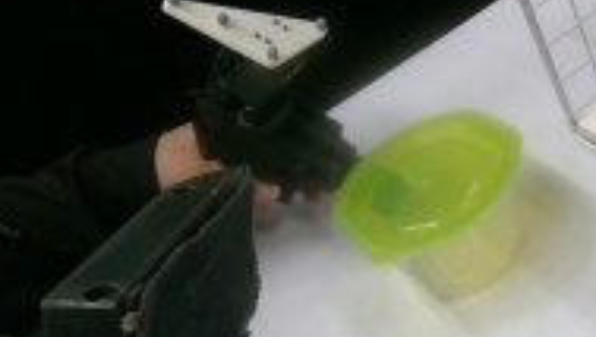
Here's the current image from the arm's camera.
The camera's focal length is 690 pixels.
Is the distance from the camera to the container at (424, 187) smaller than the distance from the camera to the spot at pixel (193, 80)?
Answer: yes
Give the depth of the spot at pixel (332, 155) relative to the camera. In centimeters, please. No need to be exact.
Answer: 44 cm
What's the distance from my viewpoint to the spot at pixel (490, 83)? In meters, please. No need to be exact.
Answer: 0.51 m
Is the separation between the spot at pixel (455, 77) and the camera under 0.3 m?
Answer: no
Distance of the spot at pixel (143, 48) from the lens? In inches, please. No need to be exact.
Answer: 46 in
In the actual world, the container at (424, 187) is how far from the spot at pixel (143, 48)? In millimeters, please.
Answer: 856 mm
